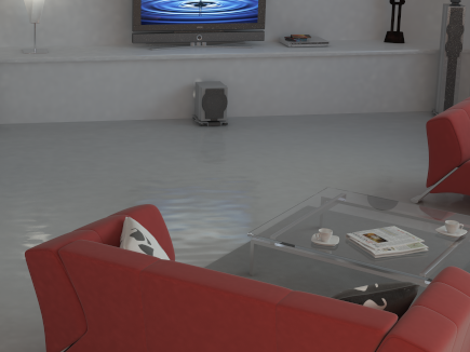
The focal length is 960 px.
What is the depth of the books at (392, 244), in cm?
541.4
